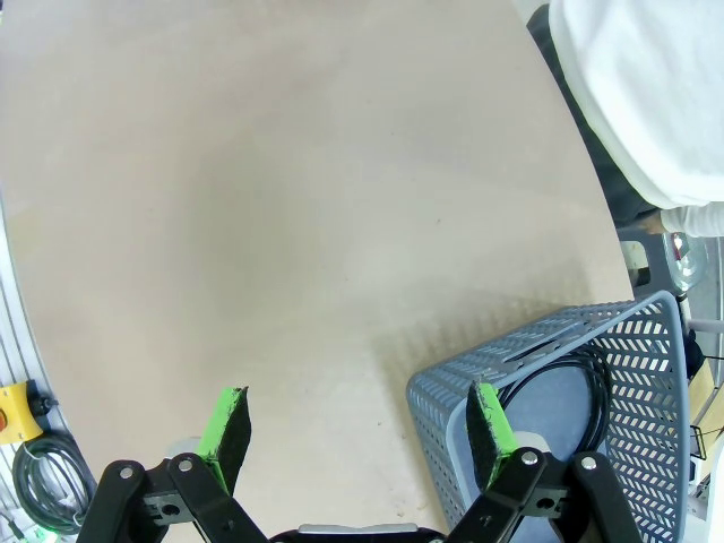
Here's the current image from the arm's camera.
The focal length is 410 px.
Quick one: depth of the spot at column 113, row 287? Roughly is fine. The spot at column 113, row 287 sits 12 inches from the camera.
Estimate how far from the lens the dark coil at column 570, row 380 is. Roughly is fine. The distance between the lens and the dark coil at column 570, row 380 is 15 inches.
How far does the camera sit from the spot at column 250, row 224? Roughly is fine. The camera sees the spot at column 250, row 224 at a depth of 13 inches.
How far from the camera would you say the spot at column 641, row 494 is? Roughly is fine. In this image, the depth of the spot at column 641, row 494 is roughly 13 inches.
